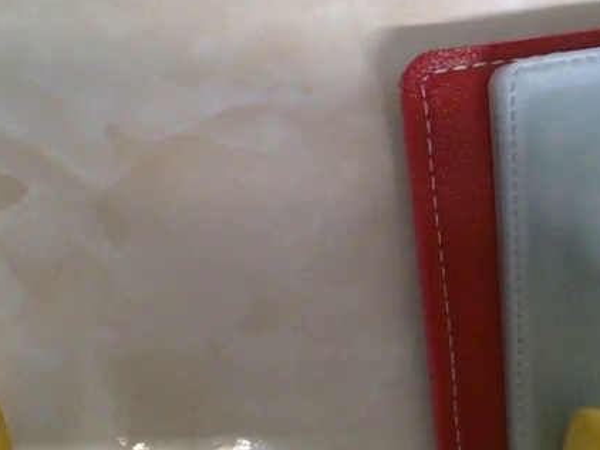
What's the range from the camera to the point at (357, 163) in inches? 3.7
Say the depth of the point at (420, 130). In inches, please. 3.6
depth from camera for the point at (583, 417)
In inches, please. 3.6
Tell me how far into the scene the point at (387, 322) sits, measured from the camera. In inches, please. 3.9
